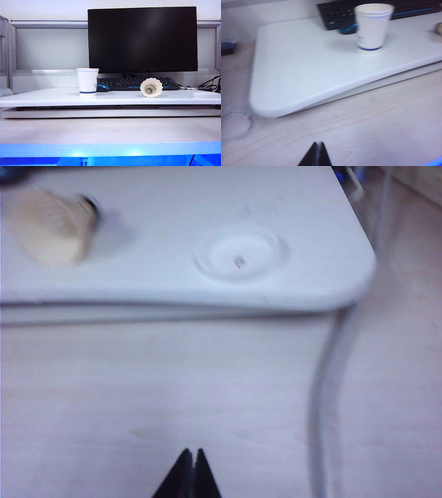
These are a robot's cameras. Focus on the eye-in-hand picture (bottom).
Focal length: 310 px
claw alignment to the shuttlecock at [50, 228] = 153 mm to the left, 12 mm up
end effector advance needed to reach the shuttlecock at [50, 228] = 226 mm
